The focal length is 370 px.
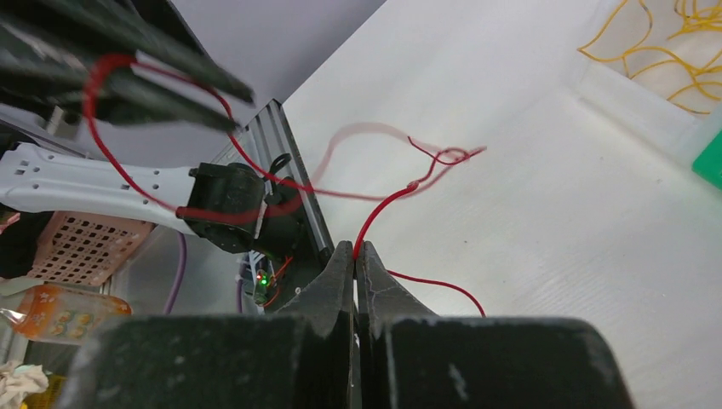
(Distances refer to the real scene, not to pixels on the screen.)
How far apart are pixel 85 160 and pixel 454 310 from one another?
402 mm

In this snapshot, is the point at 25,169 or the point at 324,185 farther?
the point at 324,185

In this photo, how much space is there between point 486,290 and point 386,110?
272mm

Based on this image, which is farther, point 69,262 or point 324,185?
point 69,262

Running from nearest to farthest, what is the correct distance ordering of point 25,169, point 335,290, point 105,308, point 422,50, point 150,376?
point 150,376, point 335,290, point 25,169, point 422,50, point 105,308

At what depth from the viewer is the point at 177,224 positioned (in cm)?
38.2

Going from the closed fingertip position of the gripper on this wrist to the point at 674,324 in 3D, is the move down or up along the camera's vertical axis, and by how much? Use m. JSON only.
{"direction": "down", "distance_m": 0.061}

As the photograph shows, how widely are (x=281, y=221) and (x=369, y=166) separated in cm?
12.9

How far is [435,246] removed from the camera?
365 millimetres

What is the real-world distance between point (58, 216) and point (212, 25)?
0.429 m

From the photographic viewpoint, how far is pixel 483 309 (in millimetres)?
321

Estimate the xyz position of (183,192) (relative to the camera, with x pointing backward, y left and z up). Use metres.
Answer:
(-0.381, 0.183, 0.013)

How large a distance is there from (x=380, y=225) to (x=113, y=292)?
66.8 cm

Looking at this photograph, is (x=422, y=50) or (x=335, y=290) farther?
(x=422, y=50)

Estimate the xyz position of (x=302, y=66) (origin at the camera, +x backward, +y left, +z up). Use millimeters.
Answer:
(-665, 102, 251)

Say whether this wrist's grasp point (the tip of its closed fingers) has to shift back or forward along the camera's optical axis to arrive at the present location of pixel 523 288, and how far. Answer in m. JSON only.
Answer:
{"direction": "forward", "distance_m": 0.152}

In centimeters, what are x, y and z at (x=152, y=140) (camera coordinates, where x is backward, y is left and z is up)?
(-66.6, 37.6, 11.9)

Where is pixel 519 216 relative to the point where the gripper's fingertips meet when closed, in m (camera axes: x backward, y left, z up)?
(-0.178, -0.145, 0.008)

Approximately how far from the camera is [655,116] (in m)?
0.257

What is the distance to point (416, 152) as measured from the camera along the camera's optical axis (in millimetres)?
427

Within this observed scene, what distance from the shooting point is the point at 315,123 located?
1.877 feet

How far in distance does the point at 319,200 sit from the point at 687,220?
1.221ft

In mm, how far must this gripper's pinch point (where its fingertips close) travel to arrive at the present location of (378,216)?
273

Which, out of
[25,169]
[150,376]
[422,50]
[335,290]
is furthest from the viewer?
[422,50]

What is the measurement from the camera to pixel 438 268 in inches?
13.93

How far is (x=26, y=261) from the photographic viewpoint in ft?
2.188

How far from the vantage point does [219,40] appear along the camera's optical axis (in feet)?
1.930
